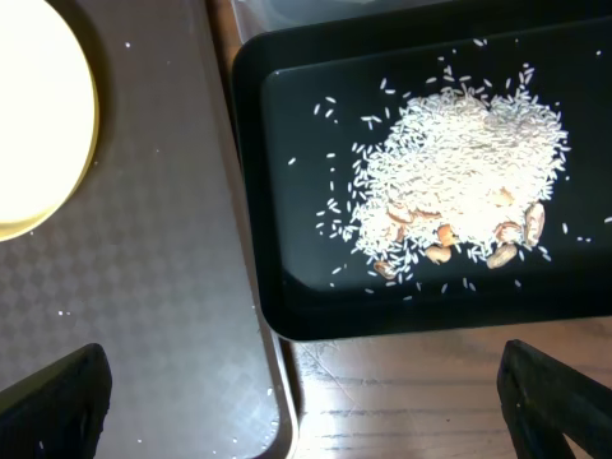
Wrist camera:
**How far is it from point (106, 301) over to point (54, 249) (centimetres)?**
5.6 centimetres

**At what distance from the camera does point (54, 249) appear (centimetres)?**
30.4 centimetres

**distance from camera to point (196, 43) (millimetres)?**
283 millimetres

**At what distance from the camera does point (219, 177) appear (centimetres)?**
28.8 centimetres

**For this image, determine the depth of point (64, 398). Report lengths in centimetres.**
7.7 centimetres

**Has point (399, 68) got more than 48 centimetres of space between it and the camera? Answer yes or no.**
No

